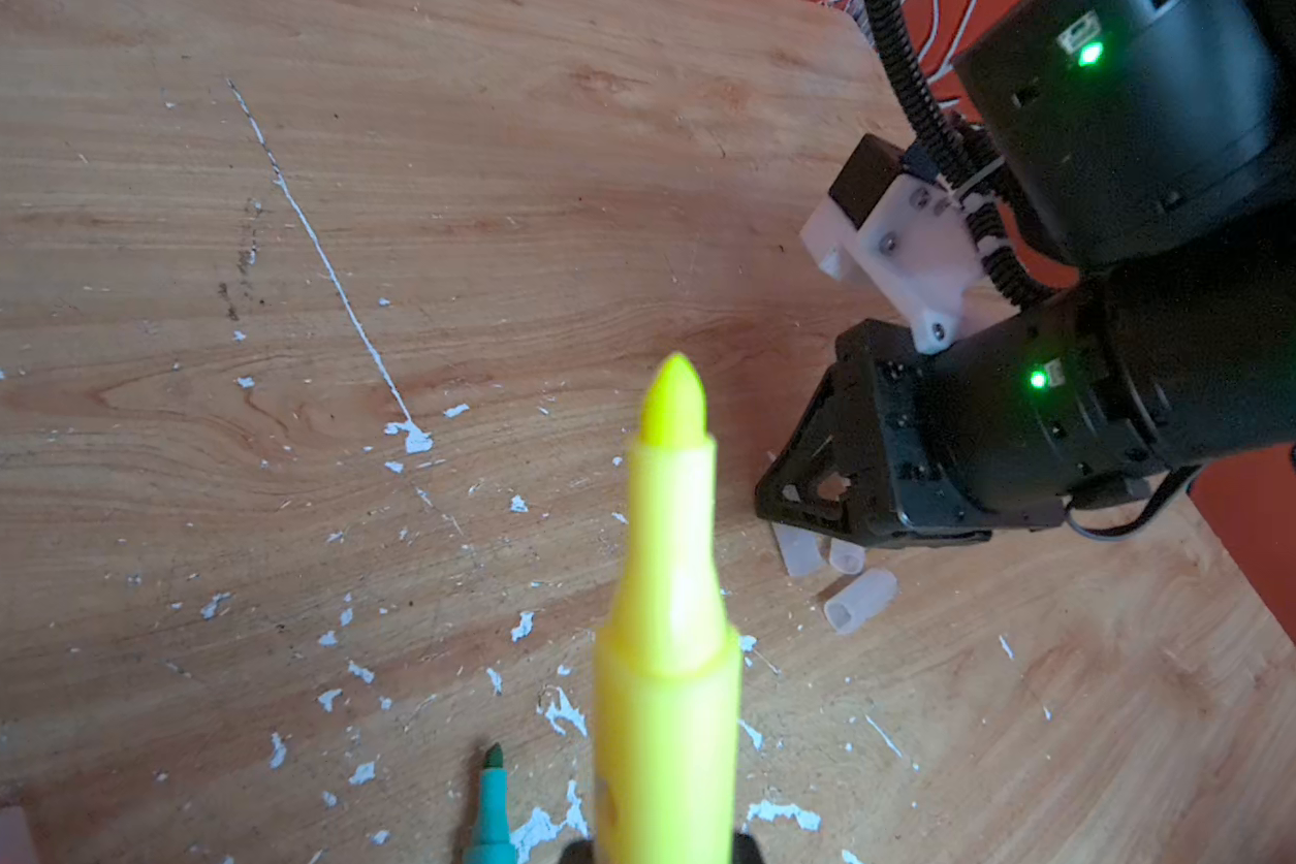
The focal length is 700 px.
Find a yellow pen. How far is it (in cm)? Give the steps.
Position in the image: (666, 643)
Endpoints: (595, 737), (735, 740)
Span in pixels = √((735 − 595)² + (740 − 737)²) = 140 px
True span ≈ 1.3 cm
Distance from the camera = focal length × true span / span in pixels = 700 × 1.3 / 140 = 6.5 cm
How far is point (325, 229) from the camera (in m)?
0.281
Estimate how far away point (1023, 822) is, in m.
0.302
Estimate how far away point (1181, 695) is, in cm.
39.9
